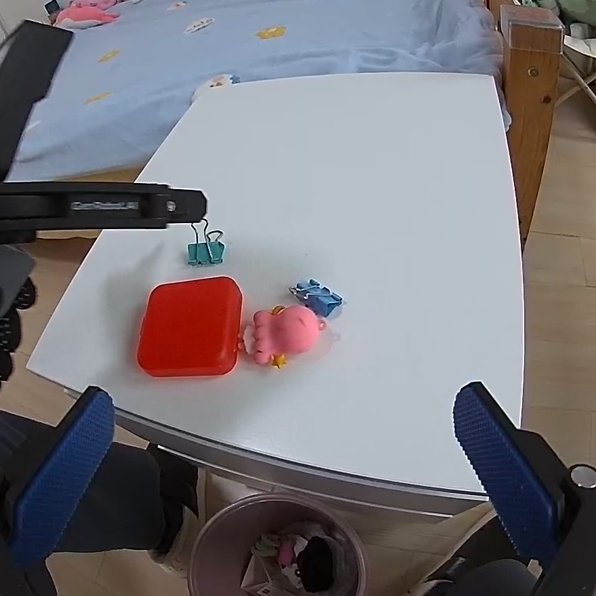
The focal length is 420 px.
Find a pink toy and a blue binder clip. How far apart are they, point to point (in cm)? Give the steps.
Pink toy: pixel (286, 328), depth: about 22.9 cm
Blue binder clip: pixel (308, 291), depth: about 25.0 cm
Difference in the image plane: about 2.4 cm
Depth difference = 25.0 - 22.9 = 2.1 cm
Straight-line distance = sqrt(difference in the image plane^2 + depth difference^2) = sqrt(2.4^2 + 2.1^2) = 3.2 cm
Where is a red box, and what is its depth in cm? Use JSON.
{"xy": [192, 319], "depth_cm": 24.8}
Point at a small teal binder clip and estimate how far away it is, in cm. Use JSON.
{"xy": [207, 252], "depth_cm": 30.0}
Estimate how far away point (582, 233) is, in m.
0.752
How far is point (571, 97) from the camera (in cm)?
101.8
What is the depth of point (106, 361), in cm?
27.3
